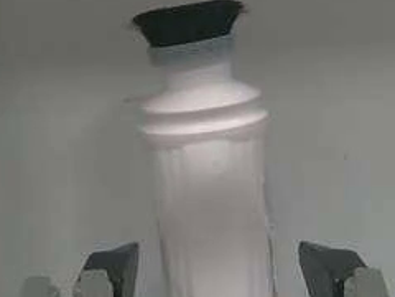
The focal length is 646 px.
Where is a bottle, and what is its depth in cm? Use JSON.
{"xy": [207, 172], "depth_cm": 18.2}
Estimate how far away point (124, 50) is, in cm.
23.5
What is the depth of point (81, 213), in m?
0.245
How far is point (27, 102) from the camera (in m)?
0.235
